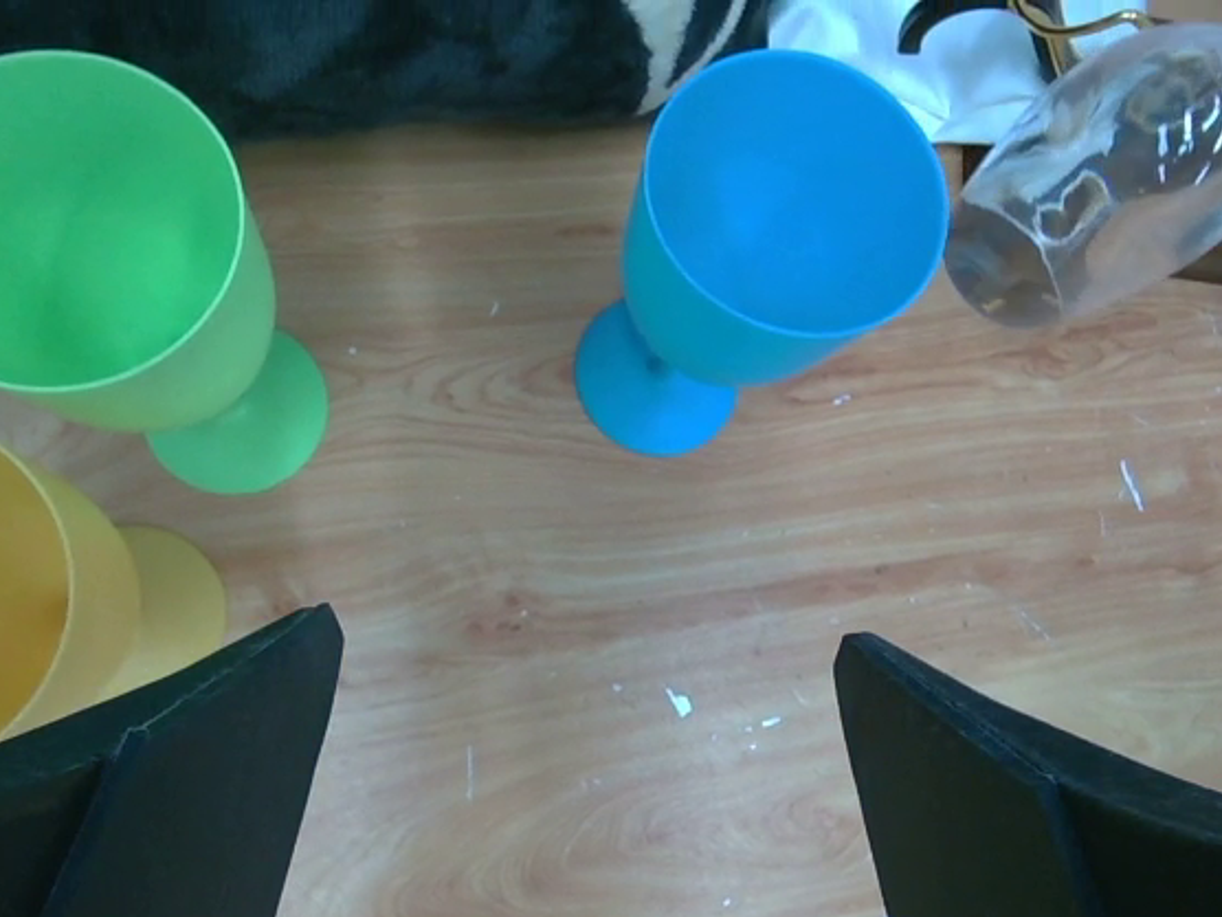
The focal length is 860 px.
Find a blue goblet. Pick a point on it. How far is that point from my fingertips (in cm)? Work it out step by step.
Where the fingertips would meet: at (585, 642), depth ≈ 14.9 cm
Blue goblet: at (787, 218), depth ≈ 27.7 cm
Forward = object depth - fingertip depth = 27.7 - 14.9 = 12.8 cm
Right of the fingertips ≈ 6.5 cm
Down from the fingertips ≈ -12.1 cm
Distance = √(forward² + right² + down²) = √(12.8² + 6.5² + (-12.1)²) = 18.8 cm
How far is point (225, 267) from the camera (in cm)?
27.5
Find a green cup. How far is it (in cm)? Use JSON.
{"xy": [71, 253], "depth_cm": 25.8}
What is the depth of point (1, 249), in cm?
23.3
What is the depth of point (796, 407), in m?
0.398
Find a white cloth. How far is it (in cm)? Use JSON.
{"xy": [974, 78], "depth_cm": 40.7}
